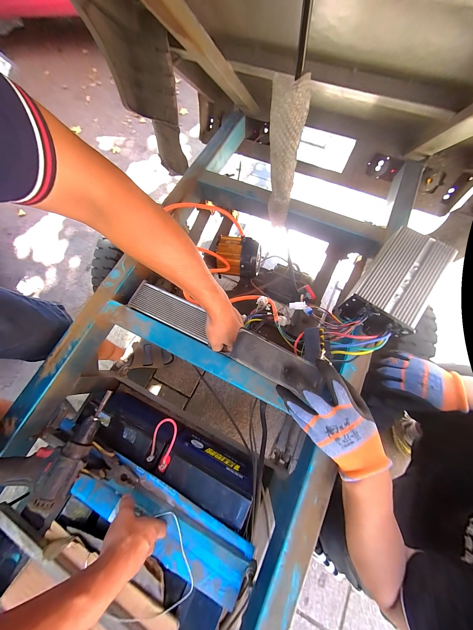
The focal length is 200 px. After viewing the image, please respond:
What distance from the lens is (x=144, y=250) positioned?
0.846 feet

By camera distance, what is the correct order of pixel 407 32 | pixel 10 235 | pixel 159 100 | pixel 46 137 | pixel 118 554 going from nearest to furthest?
pixel 46 137 < pixel 118 554 < pixel 407 32 < pixel 159 100 < pixel 10 235

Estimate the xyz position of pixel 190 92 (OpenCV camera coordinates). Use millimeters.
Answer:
(-333, -1623, 1462)

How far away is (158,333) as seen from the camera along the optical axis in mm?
459

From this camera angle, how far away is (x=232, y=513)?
0.417 metres

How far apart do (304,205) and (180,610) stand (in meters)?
0.939

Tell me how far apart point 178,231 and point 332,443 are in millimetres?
374

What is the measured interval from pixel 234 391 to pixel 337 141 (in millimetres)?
1740

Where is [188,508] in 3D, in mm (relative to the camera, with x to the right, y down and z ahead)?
(-100, 403, 418)

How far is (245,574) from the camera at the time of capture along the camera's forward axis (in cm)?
37.4

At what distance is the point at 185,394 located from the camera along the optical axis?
907 millimetres

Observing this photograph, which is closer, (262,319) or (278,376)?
(278,376)

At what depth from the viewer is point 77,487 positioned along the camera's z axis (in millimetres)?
436

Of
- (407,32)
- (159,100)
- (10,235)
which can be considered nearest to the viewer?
(407,32)

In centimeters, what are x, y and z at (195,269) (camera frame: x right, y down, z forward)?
(-6.1, -6.7, 29.8)

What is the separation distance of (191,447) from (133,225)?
53.2cm

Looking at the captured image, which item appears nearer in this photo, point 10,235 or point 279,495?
point 279,495

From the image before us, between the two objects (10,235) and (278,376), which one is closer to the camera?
(278,376)

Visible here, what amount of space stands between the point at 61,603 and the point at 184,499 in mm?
220

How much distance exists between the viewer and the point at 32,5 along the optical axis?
1300 millimetres

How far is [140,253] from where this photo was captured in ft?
0.857

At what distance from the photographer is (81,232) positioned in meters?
1.194

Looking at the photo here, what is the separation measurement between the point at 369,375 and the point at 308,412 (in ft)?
0.818
